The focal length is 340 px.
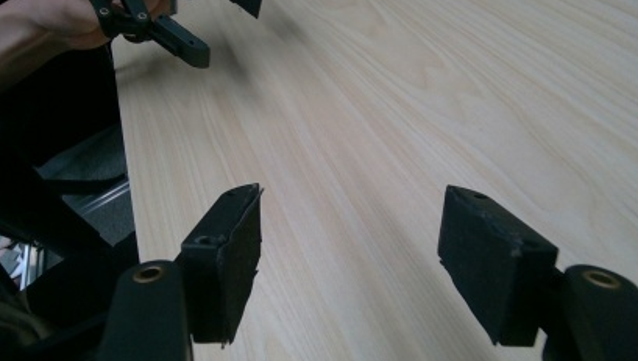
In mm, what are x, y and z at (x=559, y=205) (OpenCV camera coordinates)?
(125, 13, 175)

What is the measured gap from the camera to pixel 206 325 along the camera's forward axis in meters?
0.071

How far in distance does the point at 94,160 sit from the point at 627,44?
5.429 ft

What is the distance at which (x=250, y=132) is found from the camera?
27.3 cm

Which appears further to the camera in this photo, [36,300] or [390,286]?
[36,300]

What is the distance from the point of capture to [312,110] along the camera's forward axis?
0.264 m

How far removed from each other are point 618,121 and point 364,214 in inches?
5.94

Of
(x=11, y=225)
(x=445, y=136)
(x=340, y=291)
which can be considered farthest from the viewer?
(x=11, y=225)

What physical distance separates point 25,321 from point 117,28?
283 mm

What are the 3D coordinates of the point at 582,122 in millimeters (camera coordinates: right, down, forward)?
(152, -33, 194)

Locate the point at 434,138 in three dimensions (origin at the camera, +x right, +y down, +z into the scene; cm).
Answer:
(7.4, -2.7, 21.9)

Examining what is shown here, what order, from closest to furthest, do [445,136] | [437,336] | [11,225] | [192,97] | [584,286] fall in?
[584,286] → [437,336] → [445,136] → [192,97] → [11,225]

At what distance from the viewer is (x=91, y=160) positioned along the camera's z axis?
4.663ft

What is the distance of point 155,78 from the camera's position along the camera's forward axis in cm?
35.8

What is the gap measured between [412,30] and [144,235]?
0.264 m

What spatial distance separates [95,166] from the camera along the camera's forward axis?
1387 mm

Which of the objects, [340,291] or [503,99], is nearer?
[340,291]

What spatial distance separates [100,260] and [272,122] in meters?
0.259

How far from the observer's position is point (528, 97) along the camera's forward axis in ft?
0.699

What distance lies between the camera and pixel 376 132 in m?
0.235

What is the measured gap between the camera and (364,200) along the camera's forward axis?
0.210 meters

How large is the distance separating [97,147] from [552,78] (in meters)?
1.656

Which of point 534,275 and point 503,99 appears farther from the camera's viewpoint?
point 503,99
